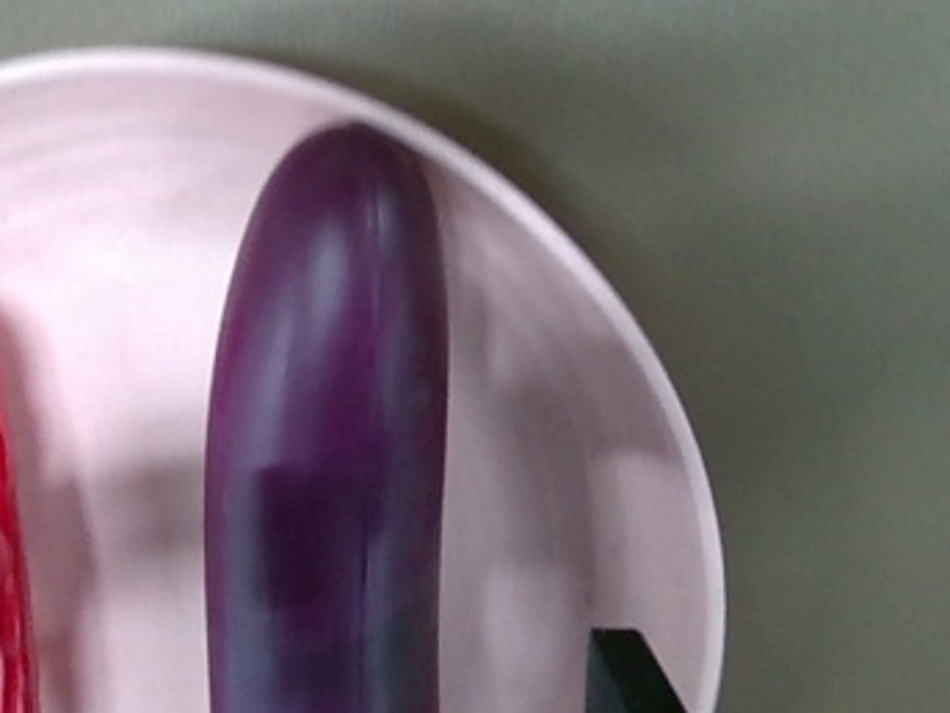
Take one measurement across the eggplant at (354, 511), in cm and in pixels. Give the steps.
Actual size ≈ 3.8 cm
Endpoints: (205, 509), (440, 513)
Size in the image = sqrt((440 - 205)^2 + (513 - 509)^2) = 235 px
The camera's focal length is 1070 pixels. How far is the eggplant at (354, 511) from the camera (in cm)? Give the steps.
Depth = focal length * actual size / size in the image = 1070 * 3.8 / 235 = 17.3 cm
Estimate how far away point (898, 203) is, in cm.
18.4
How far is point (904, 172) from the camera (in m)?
0.183
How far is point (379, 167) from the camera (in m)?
0.162
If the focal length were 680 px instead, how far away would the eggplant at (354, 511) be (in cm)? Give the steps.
Depth = focal length * actual size / size in the image = 680 * 3.8 / 235 = 11.0 cm
